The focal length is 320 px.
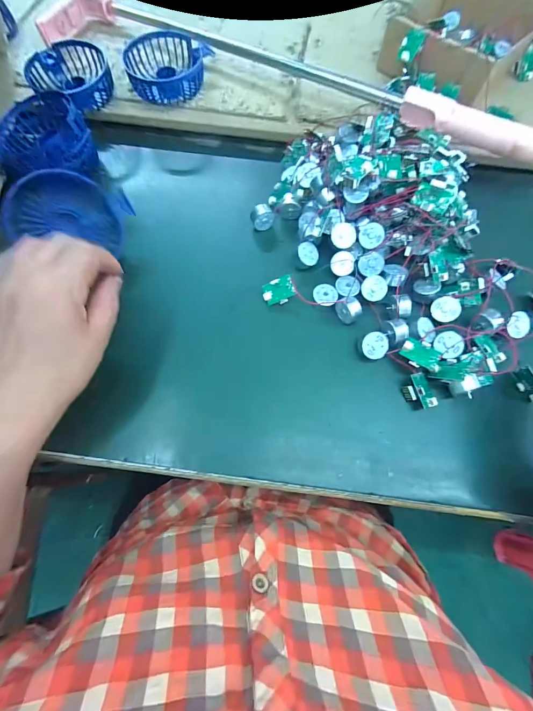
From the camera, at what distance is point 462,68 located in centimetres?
35.4

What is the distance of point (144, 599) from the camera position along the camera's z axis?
22.4cm

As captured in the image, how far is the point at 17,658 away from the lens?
0.201m

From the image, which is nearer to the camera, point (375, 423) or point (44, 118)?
point (375, 423)

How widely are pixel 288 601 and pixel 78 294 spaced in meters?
0.262

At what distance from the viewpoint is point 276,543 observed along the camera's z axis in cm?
26.4

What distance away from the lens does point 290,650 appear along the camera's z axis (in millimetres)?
202

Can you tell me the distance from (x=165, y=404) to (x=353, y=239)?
24.0cm

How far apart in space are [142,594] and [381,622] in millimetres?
167

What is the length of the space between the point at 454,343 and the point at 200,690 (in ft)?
0.987

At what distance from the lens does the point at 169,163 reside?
0.457 m

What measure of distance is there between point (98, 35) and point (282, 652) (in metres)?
0.692

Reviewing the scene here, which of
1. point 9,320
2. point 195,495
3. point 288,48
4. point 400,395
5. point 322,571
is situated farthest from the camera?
point 288,48

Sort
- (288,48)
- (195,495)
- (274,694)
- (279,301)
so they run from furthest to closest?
1. (288,48)
2. (195,495)
3. (279,301)
4. (274,694)

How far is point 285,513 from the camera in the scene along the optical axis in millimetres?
313

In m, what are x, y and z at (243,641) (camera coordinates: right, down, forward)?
(-0.015, 0.185, 0.207)

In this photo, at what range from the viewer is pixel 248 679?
18.5 centimetres

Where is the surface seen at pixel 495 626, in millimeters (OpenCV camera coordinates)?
(529, 625, 739)

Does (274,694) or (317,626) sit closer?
(274,694)

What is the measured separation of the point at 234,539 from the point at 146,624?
0.083 metres

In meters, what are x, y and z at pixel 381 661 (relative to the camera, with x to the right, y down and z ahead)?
(0.071, 0.190, 0.199)

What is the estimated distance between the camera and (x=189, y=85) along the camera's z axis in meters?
0.380

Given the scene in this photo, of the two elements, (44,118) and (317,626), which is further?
(44,118)
